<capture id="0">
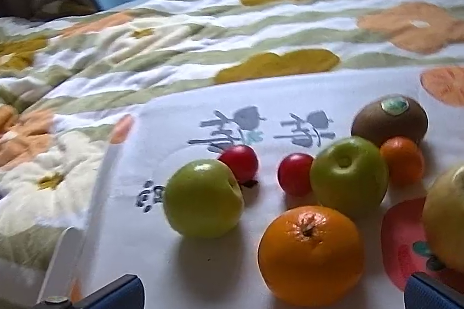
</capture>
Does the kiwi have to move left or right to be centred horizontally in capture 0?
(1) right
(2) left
(2) left
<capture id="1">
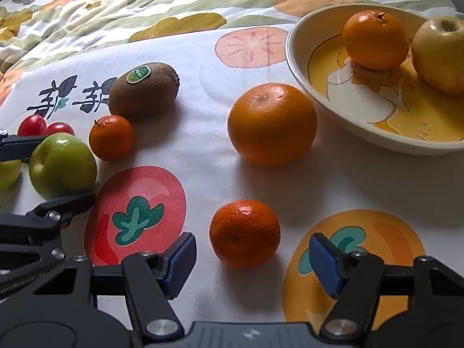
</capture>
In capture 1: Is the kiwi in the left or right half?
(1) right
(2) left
(2) left
